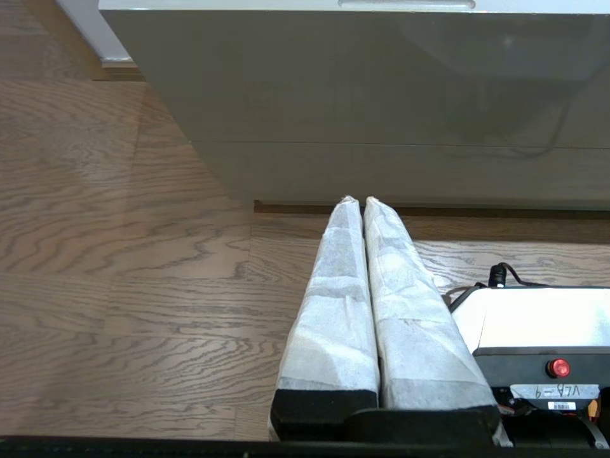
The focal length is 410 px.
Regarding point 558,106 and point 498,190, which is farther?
point 498,190

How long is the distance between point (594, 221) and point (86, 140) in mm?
1263

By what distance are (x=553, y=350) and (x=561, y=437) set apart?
0.134 metres

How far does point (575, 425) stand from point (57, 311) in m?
1.074

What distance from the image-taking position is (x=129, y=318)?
956 mm

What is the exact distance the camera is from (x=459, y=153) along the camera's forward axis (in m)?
0.631

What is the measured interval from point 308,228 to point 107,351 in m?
0.535

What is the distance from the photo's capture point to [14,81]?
1.187 meters

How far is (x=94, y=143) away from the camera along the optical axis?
1100 mm

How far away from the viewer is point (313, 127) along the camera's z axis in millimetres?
578

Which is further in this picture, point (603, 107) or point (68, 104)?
point (68, 104)

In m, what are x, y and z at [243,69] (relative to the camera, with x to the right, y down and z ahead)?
(-0.068, -0.178, 0.466)

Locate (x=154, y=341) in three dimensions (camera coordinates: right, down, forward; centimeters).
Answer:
(-33.8, 25.3, 93.4)

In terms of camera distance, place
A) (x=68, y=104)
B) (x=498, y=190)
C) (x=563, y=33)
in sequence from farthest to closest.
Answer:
(x=68, y=104) > (x=498, y=190) > (x=563, y=33)

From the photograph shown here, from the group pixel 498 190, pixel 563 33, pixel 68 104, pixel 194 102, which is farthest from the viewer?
pixel 68 104

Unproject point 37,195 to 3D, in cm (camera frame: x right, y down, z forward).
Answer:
(-68.4, -8.5, 108.2)

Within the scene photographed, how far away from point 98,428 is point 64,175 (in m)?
0.623

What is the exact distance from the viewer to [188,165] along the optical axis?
104.8 cm

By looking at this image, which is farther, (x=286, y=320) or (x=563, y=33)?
(x=286, y=320)

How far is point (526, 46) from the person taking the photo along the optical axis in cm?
39.3

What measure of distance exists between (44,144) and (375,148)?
94.1cm

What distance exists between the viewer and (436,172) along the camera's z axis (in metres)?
0.702

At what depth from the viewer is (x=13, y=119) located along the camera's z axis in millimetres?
1152
